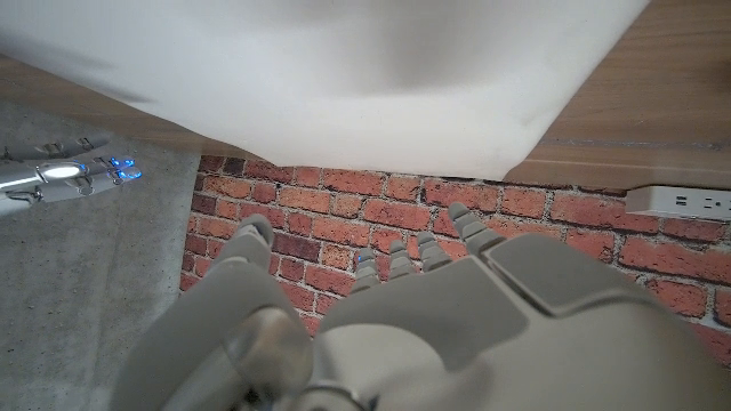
the camera and the foam seen at (x=344, y=69) more than 0.2 m apart? Yes.
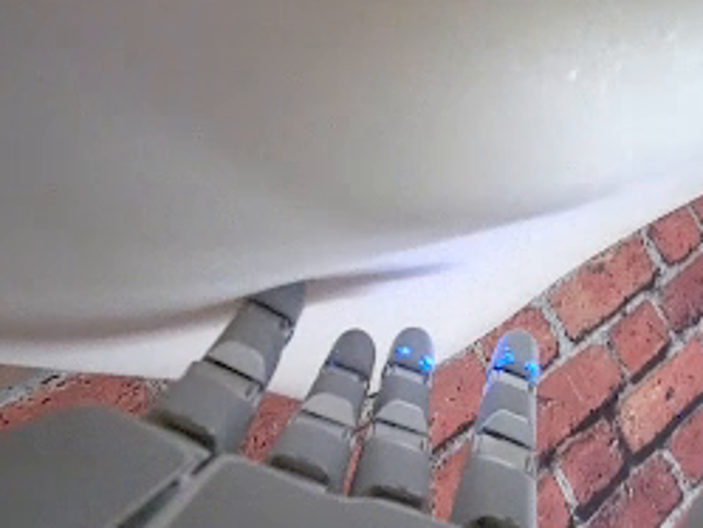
the camera and pixel (x=594, y=306) more than 0.37 m apart? Yes.
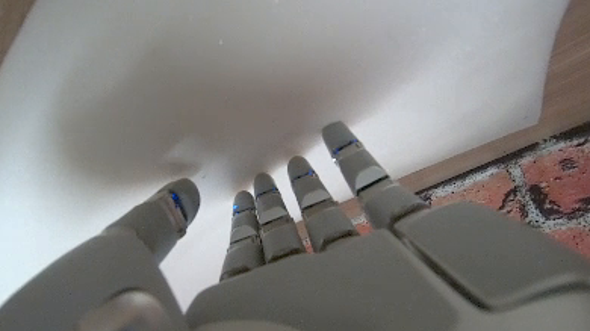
the camera and pixel (x=537, y=142) more than 0.62 m apart? No.
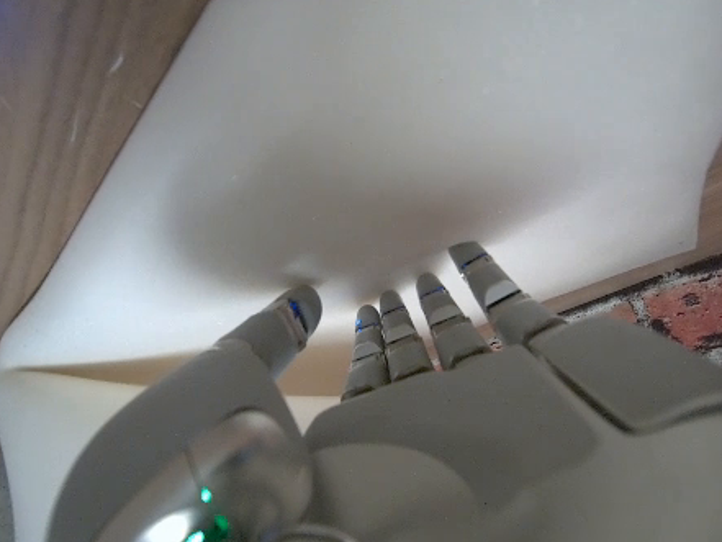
the camera and pixel (x=38, y=153) more than 0.26 m apart? No.
